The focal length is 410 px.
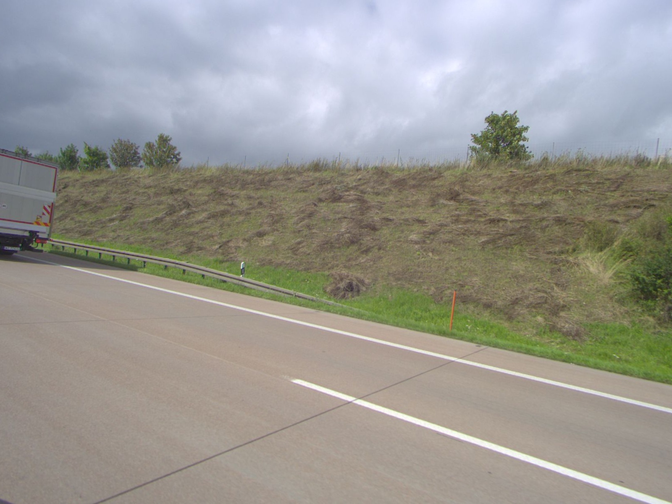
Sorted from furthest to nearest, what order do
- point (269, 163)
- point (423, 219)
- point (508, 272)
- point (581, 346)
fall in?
point (269, 163), point (423, 219), point (508, 272), point (581, 346)

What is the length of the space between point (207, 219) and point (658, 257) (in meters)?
25.6

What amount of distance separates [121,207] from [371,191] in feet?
75.5

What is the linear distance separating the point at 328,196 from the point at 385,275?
11.4 meters

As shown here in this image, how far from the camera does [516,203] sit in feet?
70.2

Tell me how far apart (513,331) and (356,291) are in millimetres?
6437

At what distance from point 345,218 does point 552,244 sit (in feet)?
37.1

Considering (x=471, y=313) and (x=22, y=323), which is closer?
(x=22, y=323)

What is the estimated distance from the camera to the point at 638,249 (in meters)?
14.9

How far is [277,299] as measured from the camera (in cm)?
1437

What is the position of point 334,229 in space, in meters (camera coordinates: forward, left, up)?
(23.61, 0.10, 1.25)

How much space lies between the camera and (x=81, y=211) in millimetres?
38609

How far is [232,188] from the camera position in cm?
3449

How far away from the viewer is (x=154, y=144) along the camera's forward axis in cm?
5196

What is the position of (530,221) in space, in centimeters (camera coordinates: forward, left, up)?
(1941, -920, 136)

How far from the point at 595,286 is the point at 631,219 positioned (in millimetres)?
5281

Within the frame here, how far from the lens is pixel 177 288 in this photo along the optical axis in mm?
14236

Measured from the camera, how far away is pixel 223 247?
81.2 feet

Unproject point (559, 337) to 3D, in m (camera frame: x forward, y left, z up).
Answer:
(12.75, -7.02, -2.59)

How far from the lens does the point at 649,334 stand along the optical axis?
40.1ft

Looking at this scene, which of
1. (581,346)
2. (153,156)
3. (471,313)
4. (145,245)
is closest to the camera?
(581,346)

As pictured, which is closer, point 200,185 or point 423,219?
point 423,219

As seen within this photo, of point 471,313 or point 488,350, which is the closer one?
point 488,350
